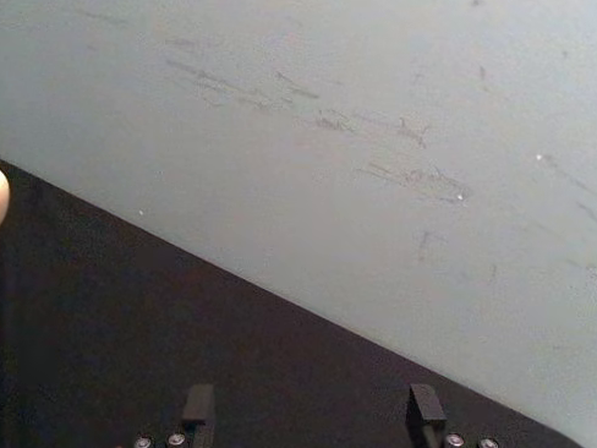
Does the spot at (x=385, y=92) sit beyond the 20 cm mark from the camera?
yep
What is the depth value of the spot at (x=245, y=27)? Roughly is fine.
39 cm
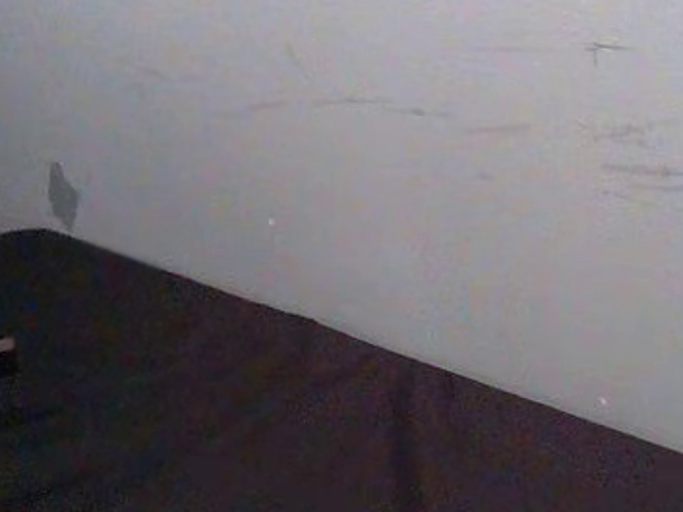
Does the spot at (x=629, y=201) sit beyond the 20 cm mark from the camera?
yep
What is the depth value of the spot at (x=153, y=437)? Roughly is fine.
49 cm
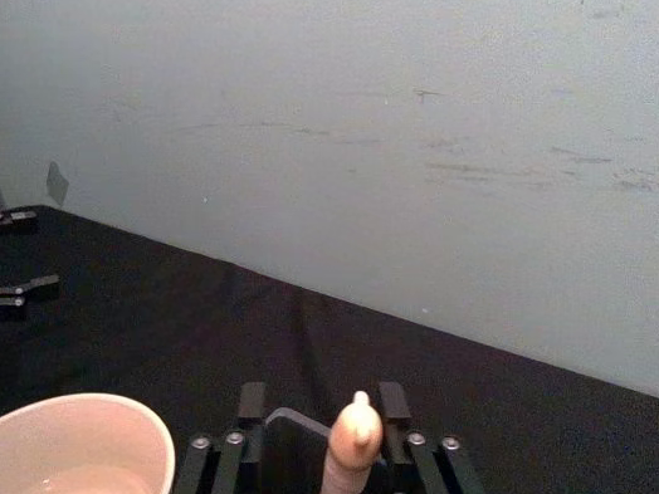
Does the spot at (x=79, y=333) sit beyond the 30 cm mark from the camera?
yep
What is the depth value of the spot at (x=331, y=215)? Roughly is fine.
51 cm
